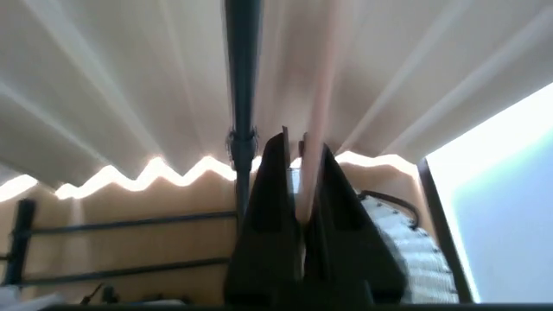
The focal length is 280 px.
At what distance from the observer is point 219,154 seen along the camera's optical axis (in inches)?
38.40

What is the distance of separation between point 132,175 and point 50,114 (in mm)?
459

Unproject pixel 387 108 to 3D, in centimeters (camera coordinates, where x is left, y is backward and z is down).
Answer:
(-33.0, -83.9, -14.5)

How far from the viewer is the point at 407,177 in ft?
3.954

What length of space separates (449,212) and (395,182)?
22.7cm

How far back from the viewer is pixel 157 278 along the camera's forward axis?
97.0 centimetres

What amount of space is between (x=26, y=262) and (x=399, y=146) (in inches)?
55.57

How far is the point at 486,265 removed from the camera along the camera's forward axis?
94.1 centimetres

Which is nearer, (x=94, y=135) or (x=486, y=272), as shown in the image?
(x=94, y=135)

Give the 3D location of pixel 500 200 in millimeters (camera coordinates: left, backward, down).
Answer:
(-704, -880, 138)

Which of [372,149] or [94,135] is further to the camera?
[372,149]

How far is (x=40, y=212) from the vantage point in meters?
0.981

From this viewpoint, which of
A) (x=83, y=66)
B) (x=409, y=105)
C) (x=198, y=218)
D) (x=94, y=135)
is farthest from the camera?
(x=198, y=218)

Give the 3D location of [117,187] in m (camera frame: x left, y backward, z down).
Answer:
(0.598, -1.040, 0.112)

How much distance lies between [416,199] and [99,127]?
3.771 ft

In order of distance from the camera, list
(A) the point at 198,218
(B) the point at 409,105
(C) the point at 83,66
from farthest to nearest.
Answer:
1. (A) the point at 198,218
2. (B) the point at 409,105
3. (C) the point at 83,66

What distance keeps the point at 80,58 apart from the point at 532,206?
1.143 m

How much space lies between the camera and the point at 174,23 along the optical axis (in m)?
0.421

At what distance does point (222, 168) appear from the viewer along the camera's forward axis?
112.4cm

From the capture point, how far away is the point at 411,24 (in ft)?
1.715

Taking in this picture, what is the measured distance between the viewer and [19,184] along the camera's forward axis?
0.933 meters

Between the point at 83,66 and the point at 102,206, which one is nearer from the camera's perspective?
the point at 83,66

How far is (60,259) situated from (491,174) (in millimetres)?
1466
